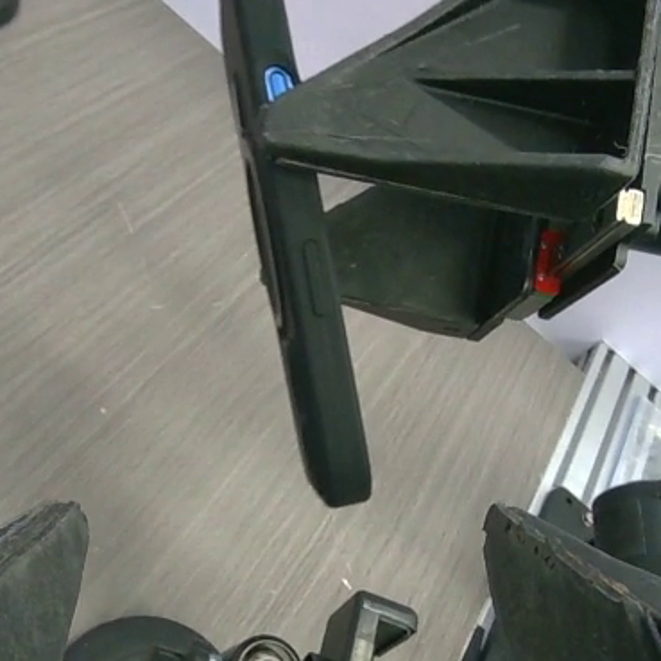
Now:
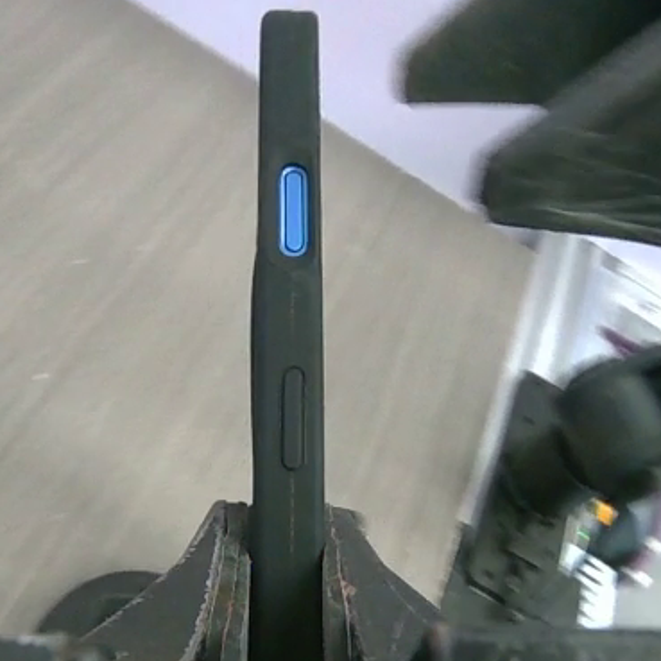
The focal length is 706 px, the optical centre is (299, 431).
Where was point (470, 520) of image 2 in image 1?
[486, 625]
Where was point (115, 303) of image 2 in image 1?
[183, 352]
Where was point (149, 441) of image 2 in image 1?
[193, 491]
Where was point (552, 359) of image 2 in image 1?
[587, 481]
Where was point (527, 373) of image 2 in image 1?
[561, 489]
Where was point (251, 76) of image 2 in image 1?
hidden
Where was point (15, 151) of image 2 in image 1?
[115, 193]
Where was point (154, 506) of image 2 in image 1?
[188, 556]
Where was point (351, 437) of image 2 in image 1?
[384, 522]
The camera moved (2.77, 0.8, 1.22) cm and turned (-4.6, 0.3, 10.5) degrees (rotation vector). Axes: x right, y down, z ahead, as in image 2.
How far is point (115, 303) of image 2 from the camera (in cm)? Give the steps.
Same point in image 1: (183, 352)
Lens distortion: small
Corrected for the turn = (183, 352) rotated by (4.6, -0.3, -10.5) degrees = (160, 317)
Parallax in x = 160 - 115 = 45 px
Pixels from centre = 160 - 299 = -139 px
Depth = (focal length · move right - pixels from centre · move ahead) / parallax = (706 · 2.77 - (-139) · 1.22) / 45 = (1955.62 - (-169.58)) / 45 = 2125.2 / 45 = 47.2 cm
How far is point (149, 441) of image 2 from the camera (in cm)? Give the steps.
Same point in image 1: (193, 491)
Lens distortion: small
Corrected for the turn = (193, 491) rotated by (4.6, -0.3, -10.5) degrees = (197, 453)
Parallax in x = 197 - 149 = 48 px
Pixels from centre = 197 - 299 = -102 px
Depth = (focal length · move right - pixels from centre · move ahead) / parallax = (706 · 2.77 - (-102) · 1.22) / 48 = (1955.62 - (-124.44)) / 48 = 2080.06 / 48 = 43.3 cm
